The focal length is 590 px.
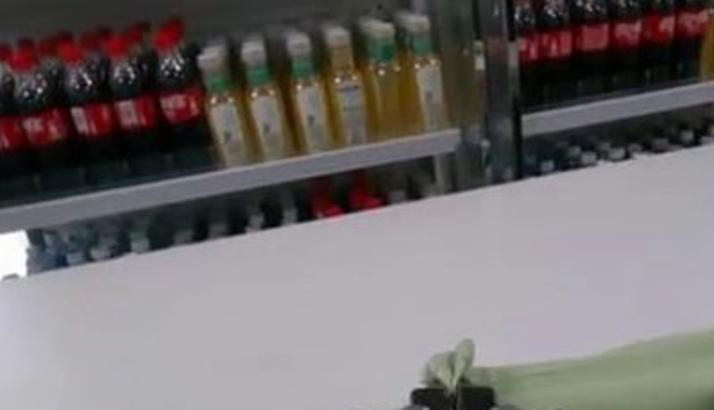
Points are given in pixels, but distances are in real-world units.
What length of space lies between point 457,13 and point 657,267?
2.336 ft

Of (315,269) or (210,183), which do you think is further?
(210,183)

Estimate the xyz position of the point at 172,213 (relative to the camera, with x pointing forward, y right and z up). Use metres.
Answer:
(1.287, -0.383, -0.022)

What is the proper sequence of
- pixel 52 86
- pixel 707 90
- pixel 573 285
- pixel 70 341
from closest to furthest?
pixel 573 285
pixel 70 341
pixel 52 86
pixel 707 90

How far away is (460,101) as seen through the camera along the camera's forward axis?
41.43 inches

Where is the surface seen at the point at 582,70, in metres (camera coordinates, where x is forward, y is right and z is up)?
(1.108, 0.431, 0.255)

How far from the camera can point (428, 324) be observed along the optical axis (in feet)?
1.201

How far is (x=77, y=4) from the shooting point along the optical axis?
1258mm

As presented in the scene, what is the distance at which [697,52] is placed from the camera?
1.126 m

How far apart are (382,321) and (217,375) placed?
10.6 centimetres

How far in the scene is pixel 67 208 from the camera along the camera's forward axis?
3.383 feet

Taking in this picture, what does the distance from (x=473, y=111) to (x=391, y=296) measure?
67.3 cm

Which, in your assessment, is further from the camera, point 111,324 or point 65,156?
point 65,156

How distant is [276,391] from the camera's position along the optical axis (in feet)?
1.082

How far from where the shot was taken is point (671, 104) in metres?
1.114

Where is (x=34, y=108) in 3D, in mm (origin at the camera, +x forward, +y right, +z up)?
(999, -506, 150)

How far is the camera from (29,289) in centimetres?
51.1

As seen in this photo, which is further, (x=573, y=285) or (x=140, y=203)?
(x=140, y=203)

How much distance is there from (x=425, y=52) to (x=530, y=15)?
204 millimetres

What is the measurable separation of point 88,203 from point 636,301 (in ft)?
3.021

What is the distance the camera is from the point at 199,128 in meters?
1.047

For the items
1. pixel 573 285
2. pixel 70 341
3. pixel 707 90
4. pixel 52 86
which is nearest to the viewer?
pixel 573 285

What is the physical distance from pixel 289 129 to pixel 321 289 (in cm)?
66.9
